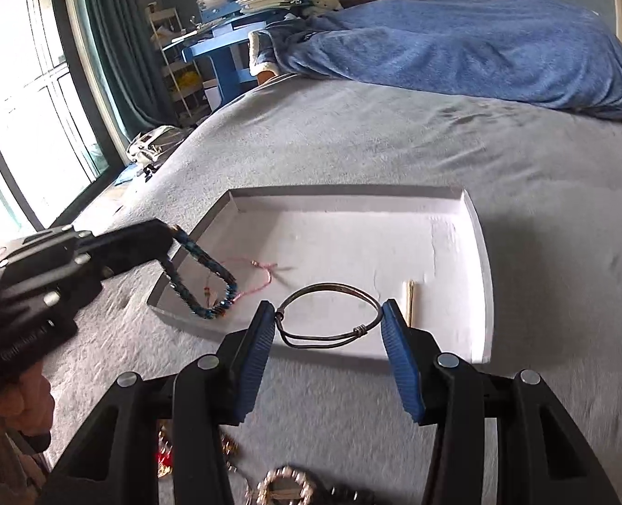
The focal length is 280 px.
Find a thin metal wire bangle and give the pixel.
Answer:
(329, 315)

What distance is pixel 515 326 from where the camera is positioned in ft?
0.607

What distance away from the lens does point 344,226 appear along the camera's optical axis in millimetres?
308

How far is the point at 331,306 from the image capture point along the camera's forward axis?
0.794 feet

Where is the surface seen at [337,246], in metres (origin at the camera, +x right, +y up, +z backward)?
(0.027, 0.007, -0.291)

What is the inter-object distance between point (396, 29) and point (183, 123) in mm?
1684

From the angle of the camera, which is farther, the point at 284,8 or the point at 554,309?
the point at 284,8

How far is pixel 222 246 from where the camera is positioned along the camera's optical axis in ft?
1.076

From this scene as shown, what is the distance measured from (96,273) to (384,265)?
0.749 feet

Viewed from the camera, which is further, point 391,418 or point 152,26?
point 152,26

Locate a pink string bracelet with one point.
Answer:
[262, 276]

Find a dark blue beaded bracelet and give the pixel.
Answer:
(209,287)

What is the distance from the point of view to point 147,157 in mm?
1347

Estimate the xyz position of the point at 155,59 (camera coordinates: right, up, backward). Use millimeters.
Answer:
(-1144, 1356, -1446)

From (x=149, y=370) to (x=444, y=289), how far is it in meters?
0.285

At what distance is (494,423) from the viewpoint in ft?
0.455

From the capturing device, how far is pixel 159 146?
1.349 metres

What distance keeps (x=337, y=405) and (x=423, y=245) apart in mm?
171

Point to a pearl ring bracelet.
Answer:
(285, 497)

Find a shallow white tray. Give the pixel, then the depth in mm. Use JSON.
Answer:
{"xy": [481, 260], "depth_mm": 203}

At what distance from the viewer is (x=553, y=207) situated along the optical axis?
0.861 feet

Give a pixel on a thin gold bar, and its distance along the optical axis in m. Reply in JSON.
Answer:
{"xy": [410, 301], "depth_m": 0.222}
